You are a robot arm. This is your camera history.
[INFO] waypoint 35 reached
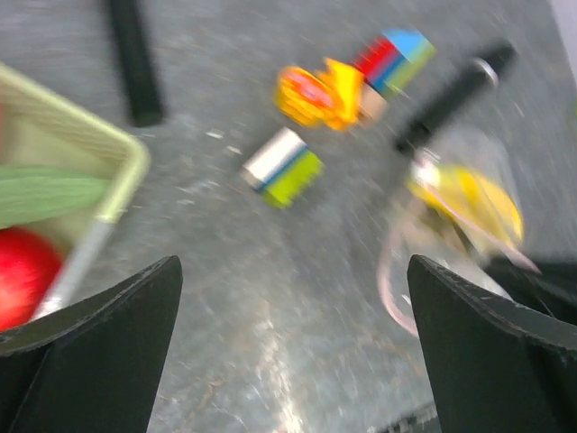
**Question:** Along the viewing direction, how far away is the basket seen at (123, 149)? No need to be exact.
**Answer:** Roughly 30 cm.

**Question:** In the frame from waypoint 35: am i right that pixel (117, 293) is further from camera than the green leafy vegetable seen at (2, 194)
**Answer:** No

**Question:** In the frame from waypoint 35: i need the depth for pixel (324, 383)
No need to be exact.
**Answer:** Pixel (324, 383) sits about 40 cm away.

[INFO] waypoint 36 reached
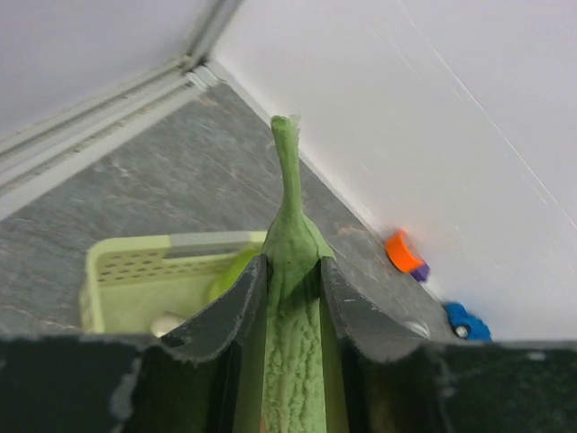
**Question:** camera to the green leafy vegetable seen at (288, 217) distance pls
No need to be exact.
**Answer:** 13 cm.

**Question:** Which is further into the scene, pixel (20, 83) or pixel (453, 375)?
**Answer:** It's pixel (20, 83).

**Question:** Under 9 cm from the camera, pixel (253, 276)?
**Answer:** No

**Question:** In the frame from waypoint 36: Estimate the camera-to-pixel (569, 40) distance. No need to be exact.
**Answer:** Roughly 40 cm from the viewpoint.

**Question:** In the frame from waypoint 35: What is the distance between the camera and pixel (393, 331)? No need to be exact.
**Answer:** It's about 44 cm away.

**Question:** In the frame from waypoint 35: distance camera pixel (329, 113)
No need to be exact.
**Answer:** Its depth is about 42 cm.

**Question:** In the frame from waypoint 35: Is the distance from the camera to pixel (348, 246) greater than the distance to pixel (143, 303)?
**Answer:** Yes

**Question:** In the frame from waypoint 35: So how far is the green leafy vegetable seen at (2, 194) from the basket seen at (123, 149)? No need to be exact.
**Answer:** I get 8 cm.

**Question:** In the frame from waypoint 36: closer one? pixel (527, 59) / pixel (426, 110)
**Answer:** It's pixel (527, 59).

